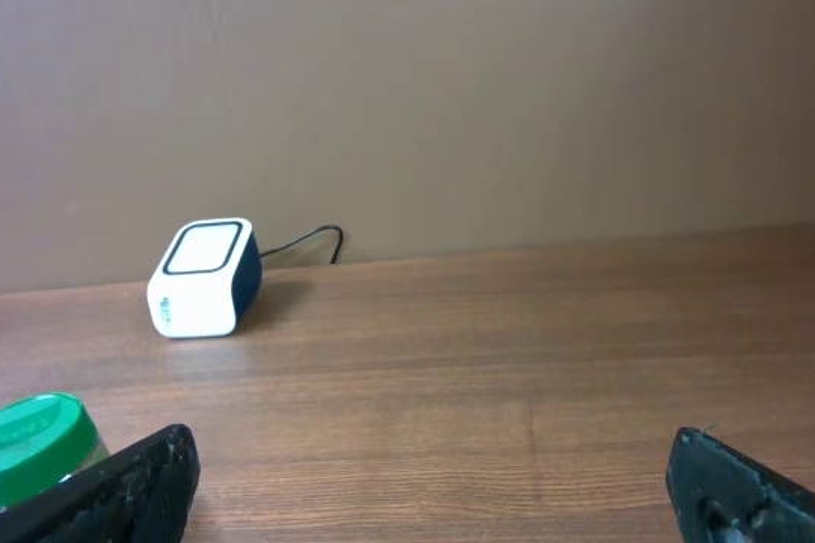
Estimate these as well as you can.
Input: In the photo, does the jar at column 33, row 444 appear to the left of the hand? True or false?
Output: True.
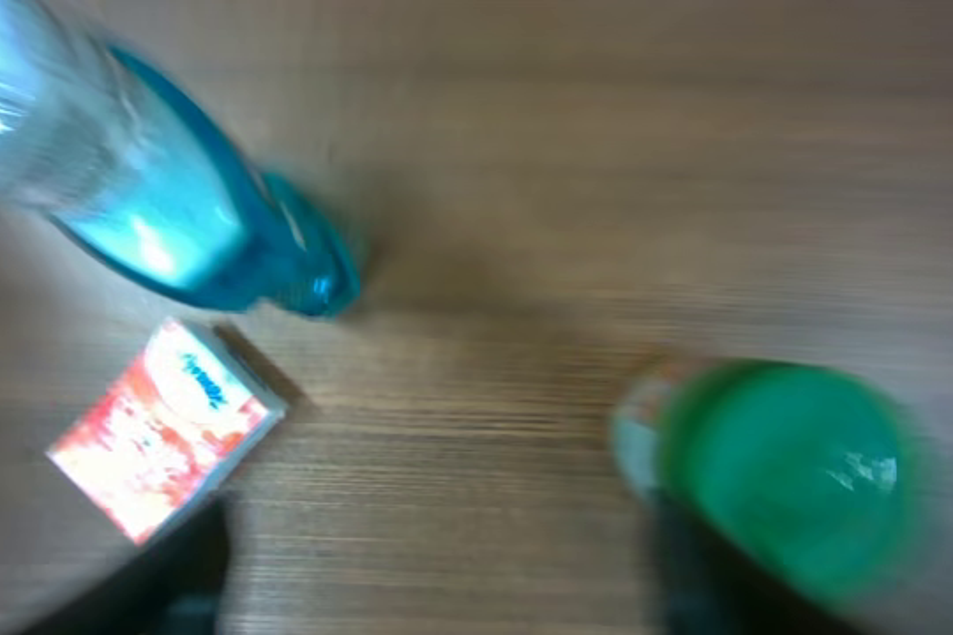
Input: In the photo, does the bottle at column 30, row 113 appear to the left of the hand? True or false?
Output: True.
